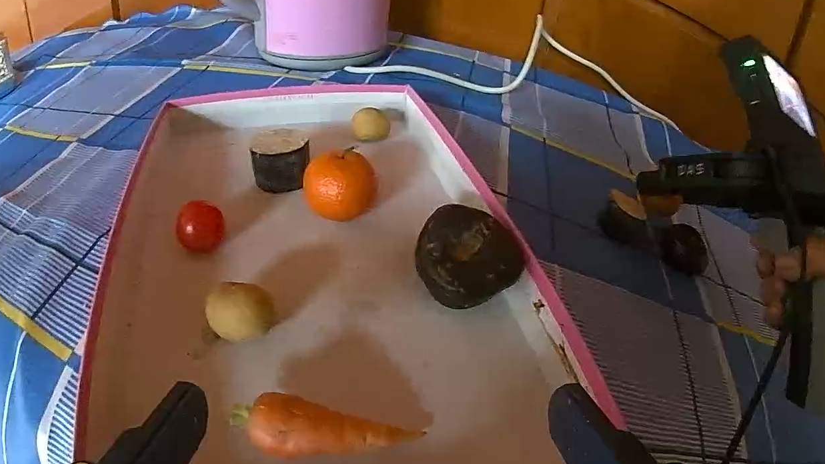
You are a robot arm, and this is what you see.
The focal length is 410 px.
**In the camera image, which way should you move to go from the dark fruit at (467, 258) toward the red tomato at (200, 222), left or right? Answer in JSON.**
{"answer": "left"}

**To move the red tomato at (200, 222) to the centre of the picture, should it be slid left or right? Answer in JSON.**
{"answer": "right"}

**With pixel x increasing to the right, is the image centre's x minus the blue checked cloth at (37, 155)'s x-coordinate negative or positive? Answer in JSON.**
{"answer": "positive"}

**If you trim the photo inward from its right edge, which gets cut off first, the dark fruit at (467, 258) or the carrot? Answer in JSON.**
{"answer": "the dark fruit"}

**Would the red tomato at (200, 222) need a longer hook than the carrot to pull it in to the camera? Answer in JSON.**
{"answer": "yes"}

